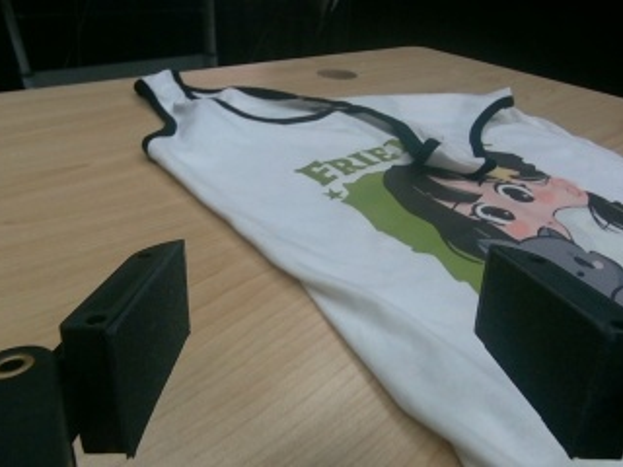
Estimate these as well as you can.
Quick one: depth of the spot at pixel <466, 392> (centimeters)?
Somewhere near 14.9 cm.
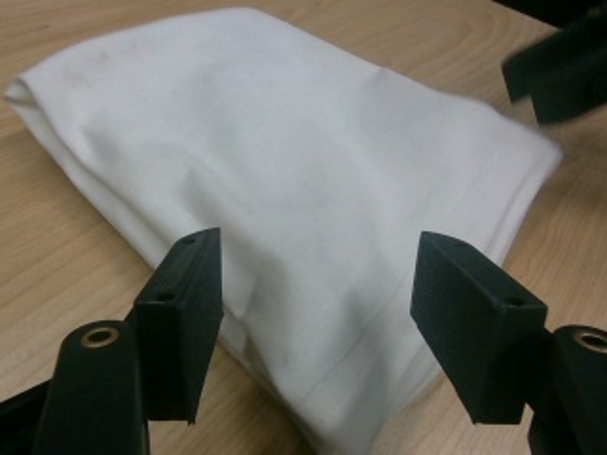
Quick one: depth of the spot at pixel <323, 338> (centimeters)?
Somewhere near 11.0 cm.
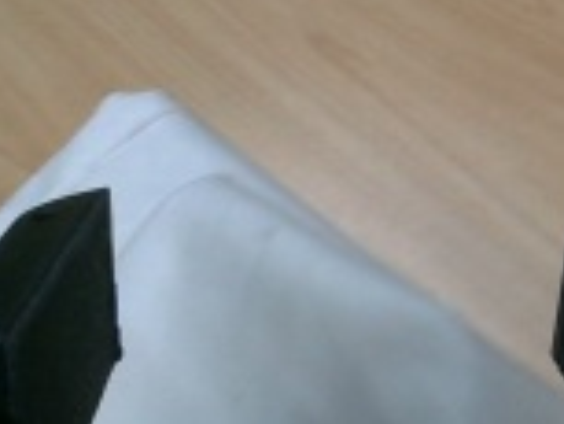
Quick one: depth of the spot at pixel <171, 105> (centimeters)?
Somewhere near 22.2 cm.
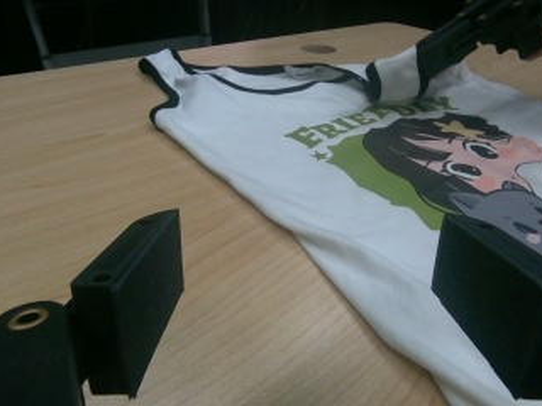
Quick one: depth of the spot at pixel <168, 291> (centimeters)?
Somewhere near 9.1 cm.
